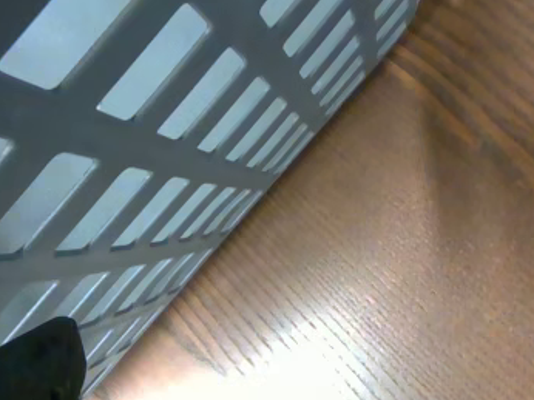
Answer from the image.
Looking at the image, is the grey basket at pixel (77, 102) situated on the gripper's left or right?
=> In this image, the grey basket at pixel (77, 102) sits on the gripper's left.
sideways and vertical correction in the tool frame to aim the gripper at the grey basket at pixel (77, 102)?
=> To line the gripper up with the grey basket at pixel (77, 102) in its own frame, it should move 4.0 centimeters left and 4.6 centimeters up.
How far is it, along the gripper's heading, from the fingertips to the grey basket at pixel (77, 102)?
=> Depth-wise, along the approach, the grey basket at pixel (77, 102) lies in front of the fingers by 0.9 centimeters.
